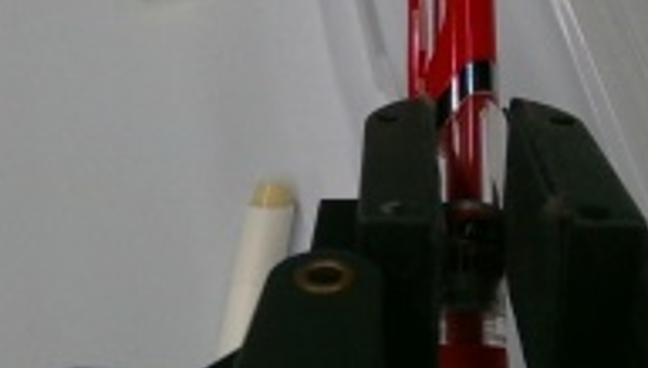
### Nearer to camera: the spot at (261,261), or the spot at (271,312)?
spot at (271,312)

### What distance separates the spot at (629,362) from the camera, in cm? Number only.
6.9

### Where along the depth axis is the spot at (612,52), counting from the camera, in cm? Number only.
21.8

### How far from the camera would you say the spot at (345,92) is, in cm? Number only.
22.2

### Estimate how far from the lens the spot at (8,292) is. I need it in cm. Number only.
21.1

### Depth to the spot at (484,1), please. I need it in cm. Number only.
9.6

